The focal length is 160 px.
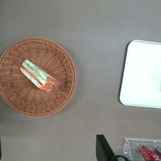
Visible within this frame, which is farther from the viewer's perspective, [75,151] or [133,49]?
[75,151]

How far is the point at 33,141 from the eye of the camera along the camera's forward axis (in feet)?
2.23

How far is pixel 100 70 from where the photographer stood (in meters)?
0.66

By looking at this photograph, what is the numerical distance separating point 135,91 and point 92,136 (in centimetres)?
26.7

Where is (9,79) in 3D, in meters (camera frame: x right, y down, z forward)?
(-0.276, -0.002, 0.612)

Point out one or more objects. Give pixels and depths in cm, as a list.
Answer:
- sandwich (38,75): 53.7 cm
- round reddish-brown basket (15,97): 61.8 cm
- cream tray (145,85): 68.8 cm

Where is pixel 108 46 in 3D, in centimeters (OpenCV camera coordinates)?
(10.7, -13.5, 65.0)

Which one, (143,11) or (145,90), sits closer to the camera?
(143,11)

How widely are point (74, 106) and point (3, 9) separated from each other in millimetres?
462

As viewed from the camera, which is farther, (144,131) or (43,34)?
(144,131)

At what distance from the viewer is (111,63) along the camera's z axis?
66.2cm

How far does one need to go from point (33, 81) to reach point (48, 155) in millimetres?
356

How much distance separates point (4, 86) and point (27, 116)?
6.23 inches

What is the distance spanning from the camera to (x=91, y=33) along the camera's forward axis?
63.7 centimetres

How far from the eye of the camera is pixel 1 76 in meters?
0.58

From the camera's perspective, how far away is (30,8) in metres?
0.60

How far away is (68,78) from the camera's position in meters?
0.63

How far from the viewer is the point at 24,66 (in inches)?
23.46
